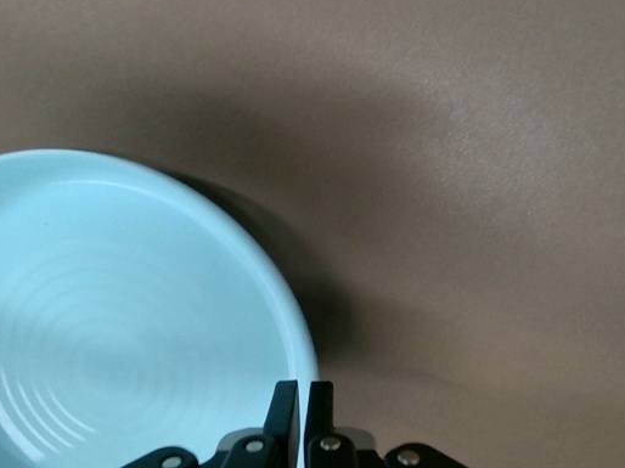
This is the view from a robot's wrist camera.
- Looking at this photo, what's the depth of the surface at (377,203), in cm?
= 17.8
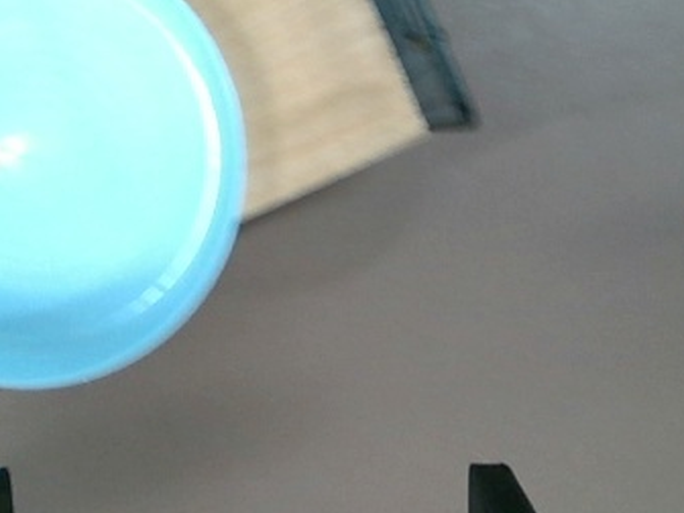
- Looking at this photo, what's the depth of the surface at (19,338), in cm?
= 32.2
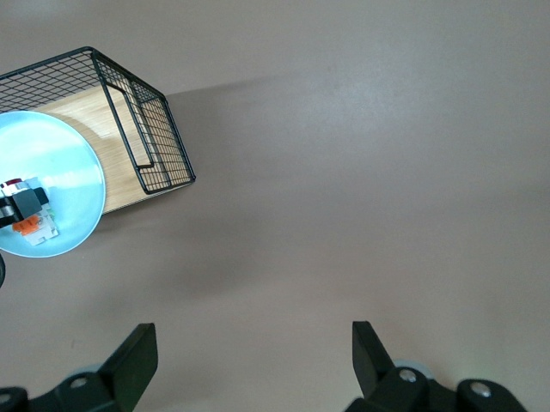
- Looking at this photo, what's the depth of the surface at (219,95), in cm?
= 57.5
